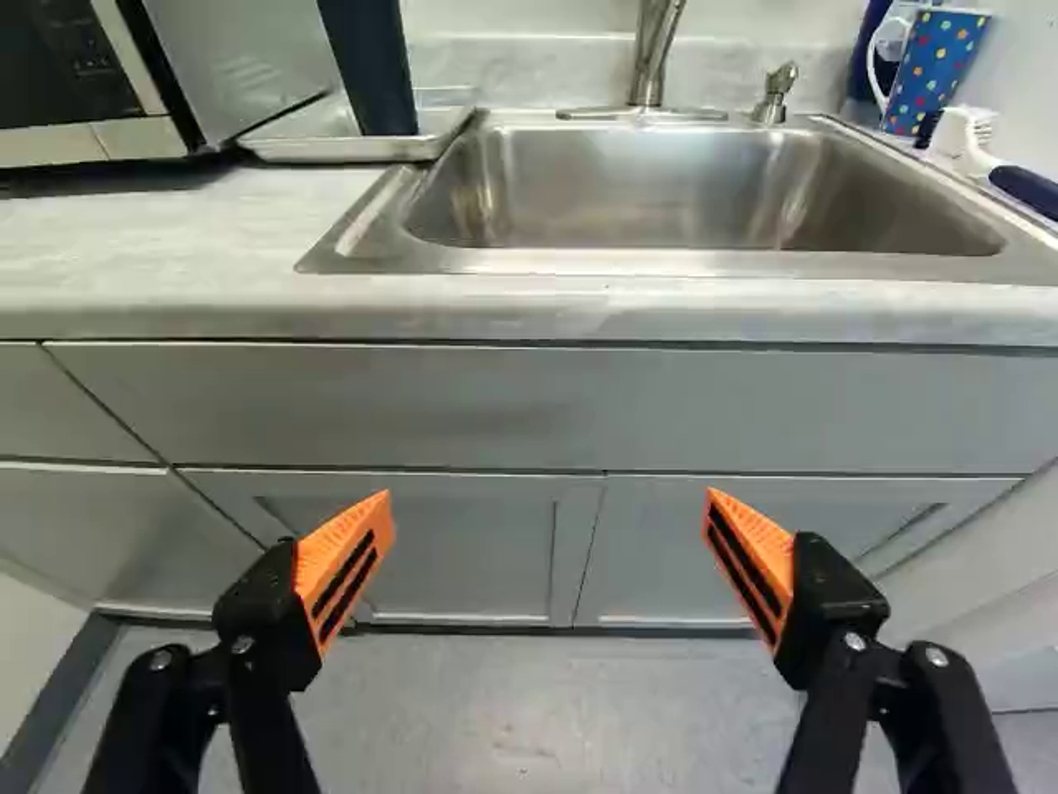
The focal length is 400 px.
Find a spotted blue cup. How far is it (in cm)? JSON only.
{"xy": [933, 70], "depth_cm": 48.8}
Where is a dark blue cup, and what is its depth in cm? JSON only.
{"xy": [367, 63], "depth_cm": 42.7}
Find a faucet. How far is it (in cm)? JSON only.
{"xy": [652, 50], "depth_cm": 58.9}
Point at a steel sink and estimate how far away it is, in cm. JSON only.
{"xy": [662, 189], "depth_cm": 62.0}
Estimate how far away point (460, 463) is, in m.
0.391
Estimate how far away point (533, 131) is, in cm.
57.3
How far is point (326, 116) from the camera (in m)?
0.533
